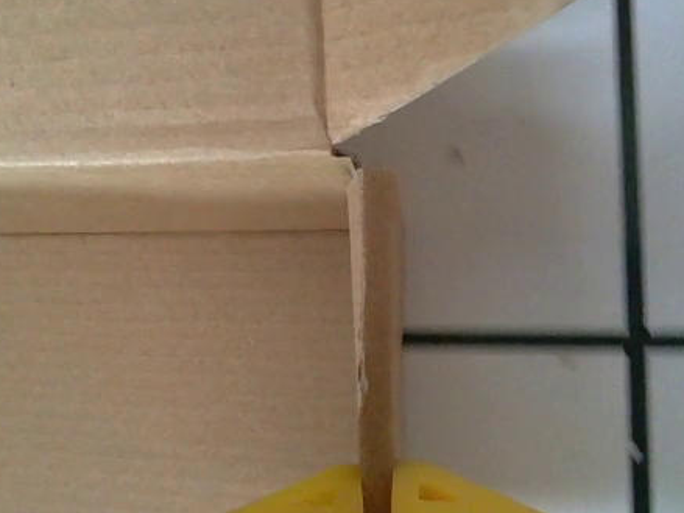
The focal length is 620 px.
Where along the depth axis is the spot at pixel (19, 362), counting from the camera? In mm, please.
Approximately 151 mm
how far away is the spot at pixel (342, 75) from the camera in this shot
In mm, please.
Approximately 82 mm
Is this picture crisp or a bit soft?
A bit soft and grainy
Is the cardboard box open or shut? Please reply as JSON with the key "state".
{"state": "open"}
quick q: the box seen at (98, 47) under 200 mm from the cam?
Yep
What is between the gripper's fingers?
The edge of a cardboard flap
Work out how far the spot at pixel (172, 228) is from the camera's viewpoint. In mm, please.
Approximately 141 mm
